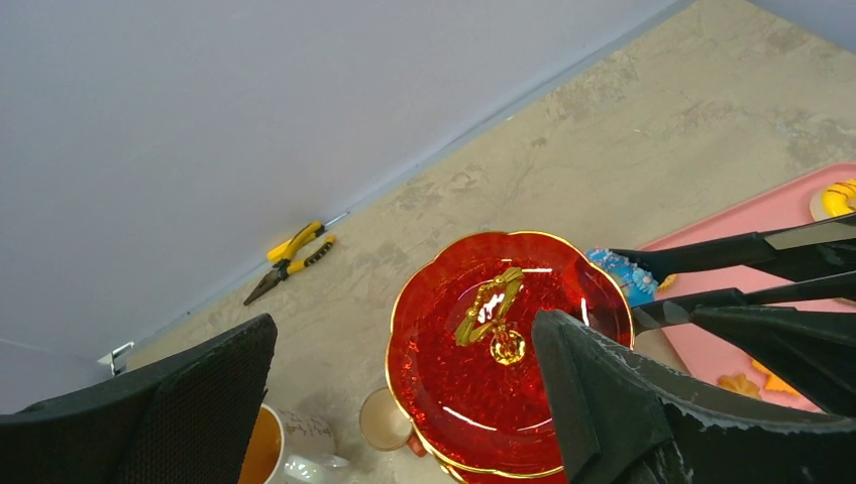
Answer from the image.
[request] The gold handle is on the left or the right of the end effector?
[reply] Right!
[request] Depth of the gold handle from the viewer?
[reply] I'd say 29.0 cm.
